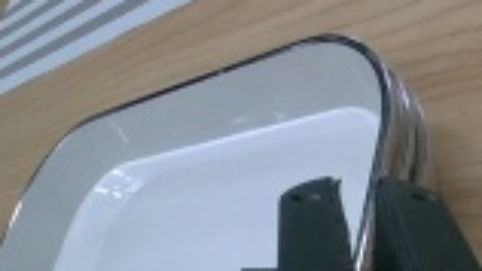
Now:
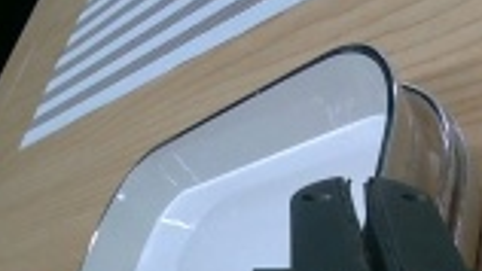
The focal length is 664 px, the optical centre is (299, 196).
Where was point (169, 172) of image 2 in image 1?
[109, 143]
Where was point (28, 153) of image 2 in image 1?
out of view
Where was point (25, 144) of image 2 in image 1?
out of view
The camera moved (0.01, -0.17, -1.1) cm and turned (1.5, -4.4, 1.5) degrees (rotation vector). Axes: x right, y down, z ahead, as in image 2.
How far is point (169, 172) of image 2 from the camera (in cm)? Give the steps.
Match in image 1: (109, 143)
Lens distortion: small
Without the rotation = (109, 143) rotated by (-1.5, 4.4, -1.5) degrees = (162, 166)
Parallax in x = 162 - 169 = -7 px, too small to triangulate
Depth ≈ 23.4 cm
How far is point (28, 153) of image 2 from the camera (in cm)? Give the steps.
Match in image 1: out of view, so can't triangulate
Depth ≈ 46.4 cm
